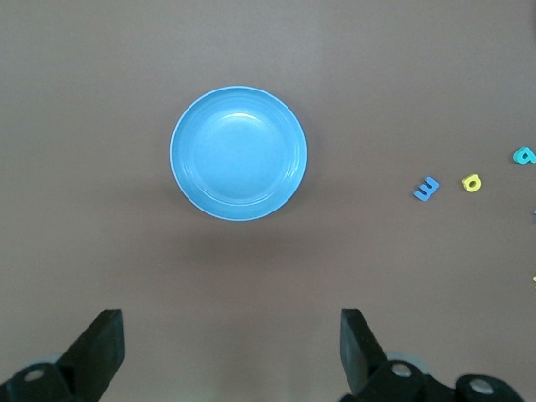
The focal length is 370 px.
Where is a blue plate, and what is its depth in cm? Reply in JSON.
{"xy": [239, 153], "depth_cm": 55.4}
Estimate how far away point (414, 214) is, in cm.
58.5
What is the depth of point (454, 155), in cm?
56.9
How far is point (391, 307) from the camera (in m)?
0.615
